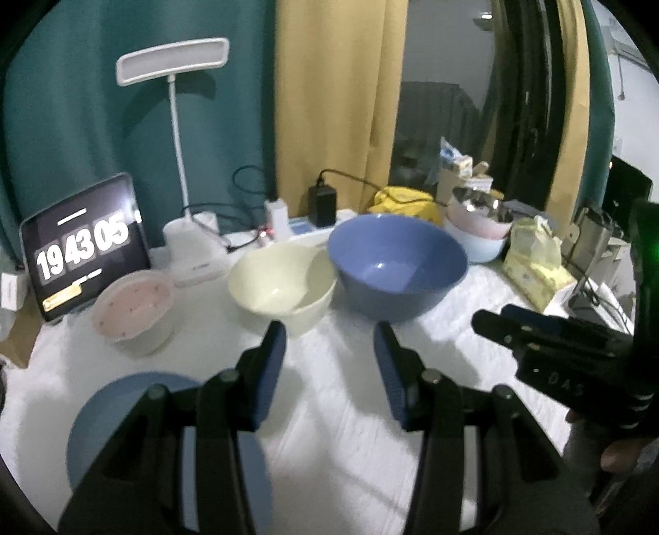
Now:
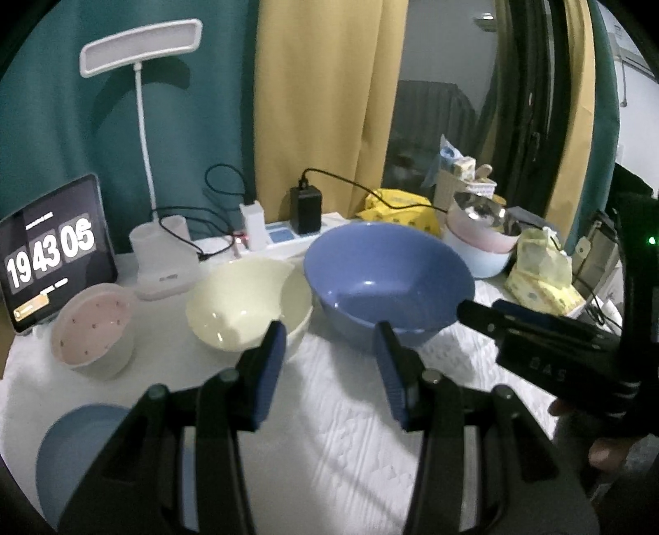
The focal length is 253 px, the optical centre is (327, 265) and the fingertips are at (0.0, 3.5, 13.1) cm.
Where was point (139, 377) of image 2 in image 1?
[176, 353]
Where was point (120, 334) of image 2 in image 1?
[156, 316]
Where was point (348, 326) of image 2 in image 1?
[367, 300]
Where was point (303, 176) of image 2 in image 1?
[320, 176]
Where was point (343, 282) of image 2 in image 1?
[359, 265]
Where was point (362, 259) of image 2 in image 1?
[375, 245]
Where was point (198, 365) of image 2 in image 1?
[232, 340]
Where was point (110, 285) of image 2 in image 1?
[148, 272]
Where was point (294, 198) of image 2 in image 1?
[312, 195]
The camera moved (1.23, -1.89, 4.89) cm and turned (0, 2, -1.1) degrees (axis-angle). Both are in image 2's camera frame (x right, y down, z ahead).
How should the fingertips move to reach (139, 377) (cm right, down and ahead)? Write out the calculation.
Same point in image 1: (176, 353)
Lens distortion: too large to triangulate
Depth by eye ≈ 18.8 cm
Right of the camera ≈ -19.5 cm
Down from the camera ≈ 11.6 cm
From the fingertips = (right, down, depth) - fingertips = (-19.5, 11.6, 18.8) - (0.0, 3.5, 13.1) = (-19.5, 8.1, 5.7) cm
Would closing now pinch that exact spot? no
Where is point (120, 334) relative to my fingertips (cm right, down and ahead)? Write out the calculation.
Same point in image 1: (156, 316)
Lens distortion: too large to triangulate
Depth by eye ≈ 16.8 cm
Right of the camera ≈ -19.1 cm
Down from the camera ≈ 6.3 cm
From the fingertips = (right, down, depth) - fingertips = (-19.1, 6.3, 16.8) - (0.0, 3.5, 13.1) = (-19.1, 2.8, 3.7) cm
Would closing now pinch that exact spot? no
